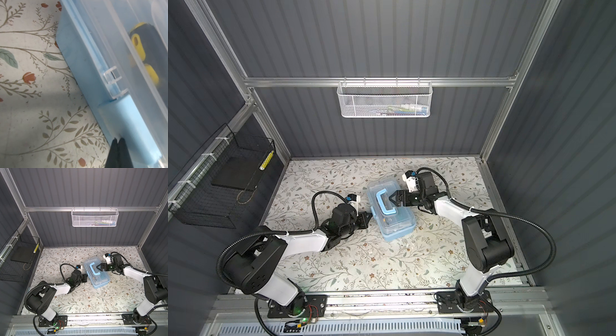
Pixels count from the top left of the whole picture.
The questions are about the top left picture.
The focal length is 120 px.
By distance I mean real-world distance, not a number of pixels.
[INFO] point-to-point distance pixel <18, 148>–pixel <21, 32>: 11.3 cm
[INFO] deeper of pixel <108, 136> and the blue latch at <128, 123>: pixel <108, 136>
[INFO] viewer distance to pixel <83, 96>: 16.6 cm
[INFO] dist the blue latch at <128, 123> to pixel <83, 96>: 8.8 cm
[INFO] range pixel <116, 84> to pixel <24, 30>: 13.1 cm
